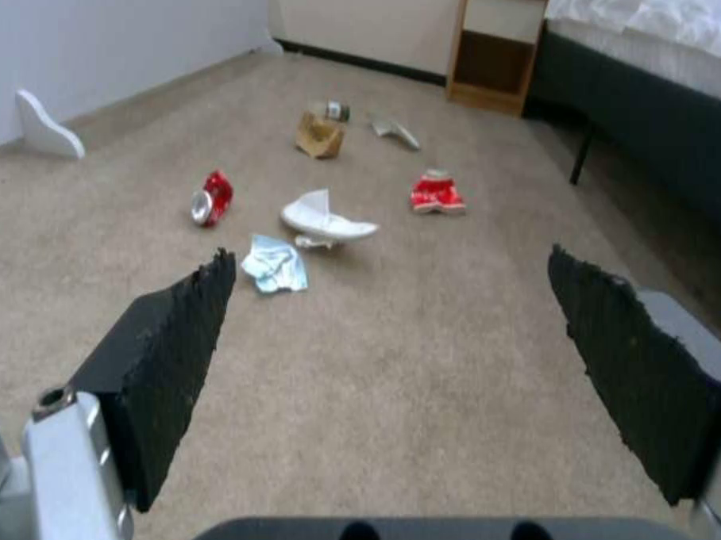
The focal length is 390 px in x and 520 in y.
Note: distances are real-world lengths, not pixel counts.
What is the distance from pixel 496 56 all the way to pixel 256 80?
3.975 feet

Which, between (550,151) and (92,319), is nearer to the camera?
(92,319)

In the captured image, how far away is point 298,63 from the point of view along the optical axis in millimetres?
2155

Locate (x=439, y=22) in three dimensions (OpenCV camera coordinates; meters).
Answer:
(0.455, -1.070, 2.197)

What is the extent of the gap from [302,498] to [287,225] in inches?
21.14

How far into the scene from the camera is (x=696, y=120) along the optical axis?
2.744 feet

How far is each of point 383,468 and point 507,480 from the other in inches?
6.53

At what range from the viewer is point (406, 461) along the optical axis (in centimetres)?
50.5

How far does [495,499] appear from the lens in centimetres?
48.2

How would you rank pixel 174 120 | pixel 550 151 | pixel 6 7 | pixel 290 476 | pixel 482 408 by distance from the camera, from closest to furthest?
pixel 290 476 < pixel 482 408 < pixel 6 7 < pixel 174 120 < pixel 550 151

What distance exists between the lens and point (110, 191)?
0.895 m

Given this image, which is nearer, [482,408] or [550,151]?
[482,408]

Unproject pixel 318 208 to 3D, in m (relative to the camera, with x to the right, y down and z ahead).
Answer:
(-0.095, -0.103, 0.868)

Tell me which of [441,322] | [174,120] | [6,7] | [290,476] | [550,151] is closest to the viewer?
[290,476]

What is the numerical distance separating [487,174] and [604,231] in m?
0.383

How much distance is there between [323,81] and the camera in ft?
6.470

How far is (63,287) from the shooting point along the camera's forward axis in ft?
2.122

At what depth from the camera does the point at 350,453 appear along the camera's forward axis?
0.502 meters

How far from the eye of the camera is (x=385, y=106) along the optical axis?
179.7 centimetres

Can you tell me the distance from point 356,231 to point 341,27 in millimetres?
1817

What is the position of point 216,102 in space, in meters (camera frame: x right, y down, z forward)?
(-0.553, -0.483, 1.476)

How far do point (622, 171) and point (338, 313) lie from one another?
1.458m

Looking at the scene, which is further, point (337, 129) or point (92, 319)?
point (337, 129)
